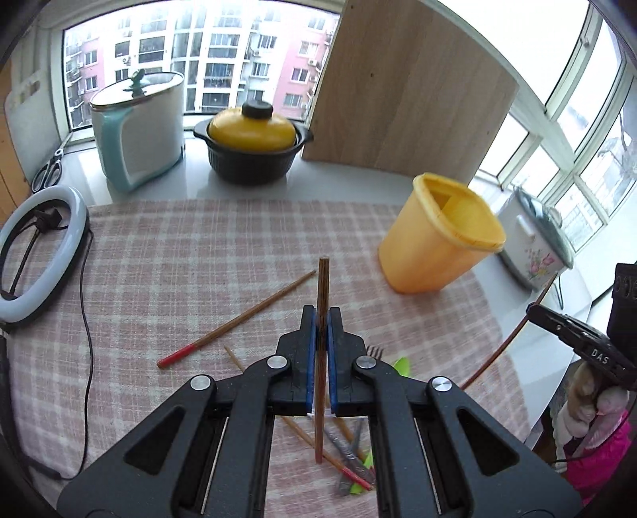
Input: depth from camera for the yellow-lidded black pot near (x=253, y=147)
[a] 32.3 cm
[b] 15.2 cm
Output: a
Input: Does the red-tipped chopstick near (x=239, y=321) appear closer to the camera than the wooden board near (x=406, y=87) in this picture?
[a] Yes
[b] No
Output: a
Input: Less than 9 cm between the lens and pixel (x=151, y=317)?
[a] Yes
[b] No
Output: b
